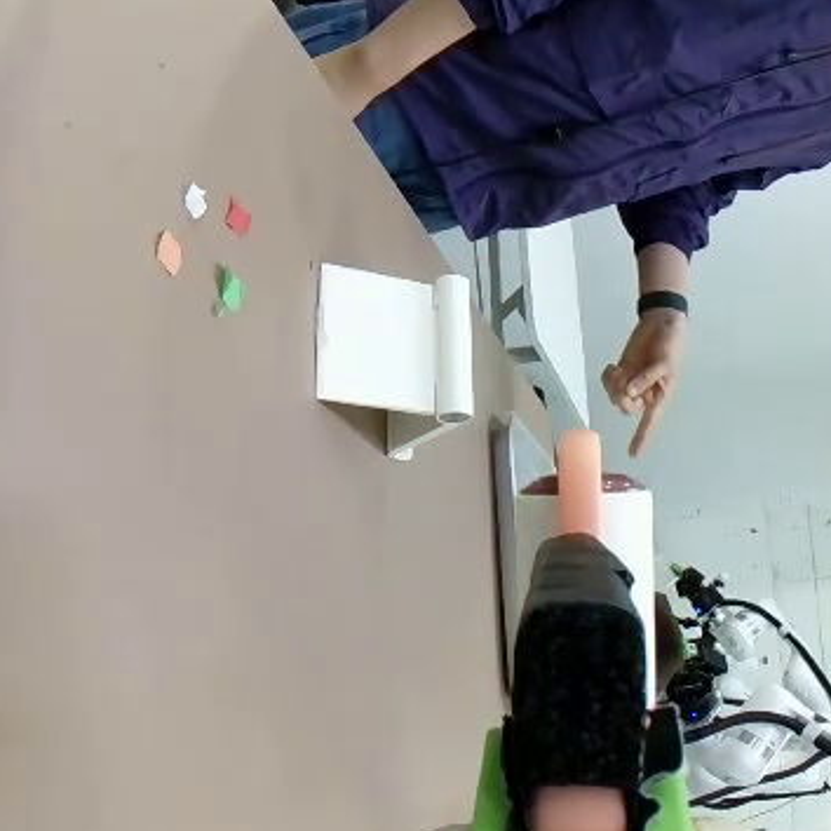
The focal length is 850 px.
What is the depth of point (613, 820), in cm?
10.8
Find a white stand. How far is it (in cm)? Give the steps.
Location: (390, 334)
Endpoints: (318, 362), (470, 362)
Apparent size = 470 - 318 = 152 px
Physical size ≈ 10.7 cm
Depth = focal length × physical size / apparent size = 850 × 10.7 / 152 = 59.8 cm
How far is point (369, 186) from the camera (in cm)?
68.4
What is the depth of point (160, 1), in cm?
37.9
